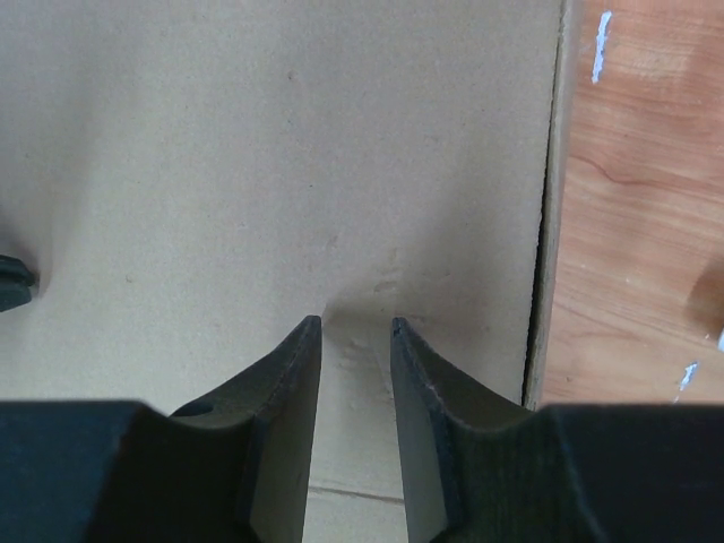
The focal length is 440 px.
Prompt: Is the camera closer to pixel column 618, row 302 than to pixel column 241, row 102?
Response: no

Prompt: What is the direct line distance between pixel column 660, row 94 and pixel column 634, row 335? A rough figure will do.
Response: Close to 10 centimetres.

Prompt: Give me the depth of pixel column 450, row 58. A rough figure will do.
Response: Roughly 14 centimetres.

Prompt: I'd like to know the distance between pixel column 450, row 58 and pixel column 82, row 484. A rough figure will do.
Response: 15 centimetres or so.

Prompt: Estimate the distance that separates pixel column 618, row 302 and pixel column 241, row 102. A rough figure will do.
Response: Roughly 17 centimetres in a straight line.

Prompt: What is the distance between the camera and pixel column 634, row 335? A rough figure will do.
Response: That's 19 centimetres.

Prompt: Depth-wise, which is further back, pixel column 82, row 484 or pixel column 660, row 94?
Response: It would be pixel column 660, row 94.

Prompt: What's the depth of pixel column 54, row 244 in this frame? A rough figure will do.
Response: 17 centimetres from the camera.

